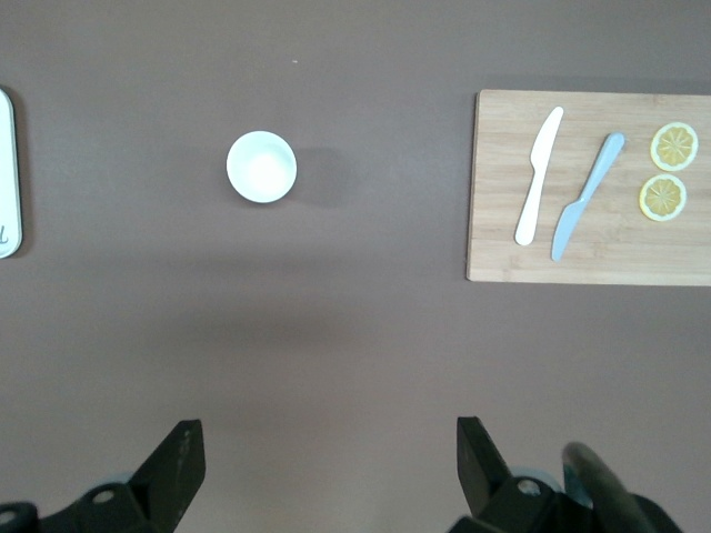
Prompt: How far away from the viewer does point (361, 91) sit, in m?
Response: Somewhere near 0.535 metres.

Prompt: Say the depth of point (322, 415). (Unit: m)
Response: 0.594 metres from the camera.

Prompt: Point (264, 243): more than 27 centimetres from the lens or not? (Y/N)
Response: Y

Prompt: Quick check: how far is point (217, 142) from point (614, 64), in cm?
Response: Roughly 50.8 centimetres.

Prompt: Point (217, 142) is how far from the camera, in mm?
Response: Roughly 545 millimetres from the viewpoint.

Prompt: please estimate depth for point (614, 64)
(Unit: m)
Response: The depth is 0.530 metres.

